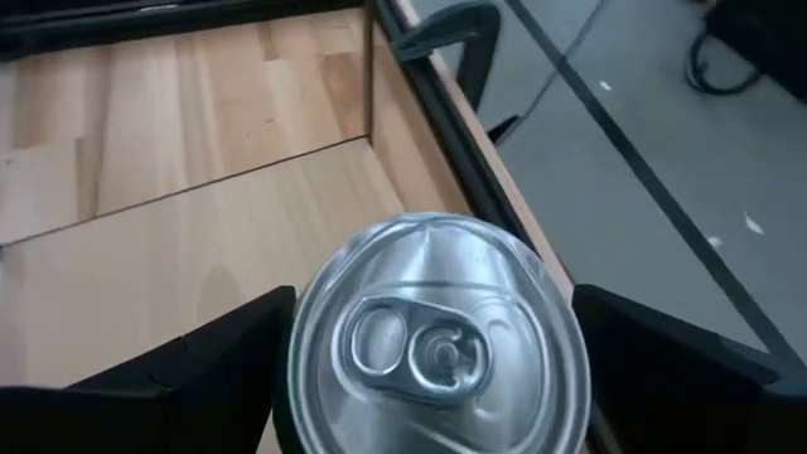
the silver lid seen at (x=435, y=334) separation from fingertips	3 centimeters
